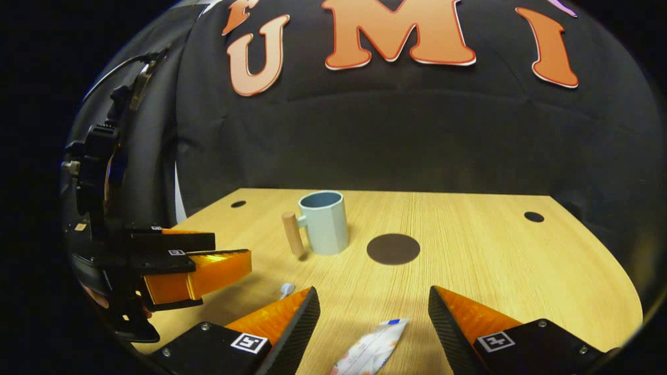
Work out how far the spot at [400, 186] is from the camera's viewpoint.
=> 53.0cm
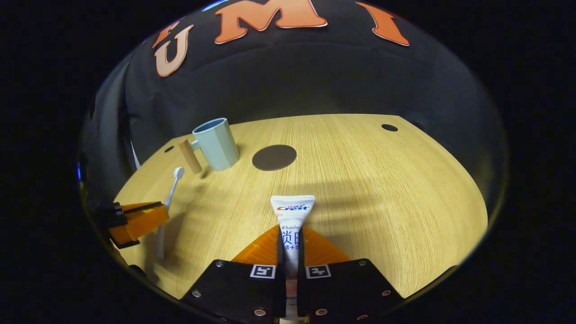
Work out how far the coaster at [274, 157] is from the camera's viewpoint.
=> 28.5cm
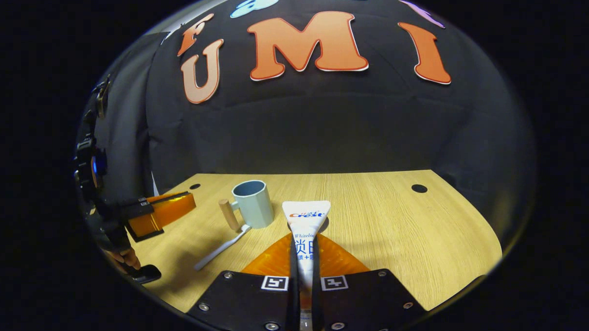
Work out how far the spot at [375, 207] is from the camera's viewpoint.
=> 31.9cm
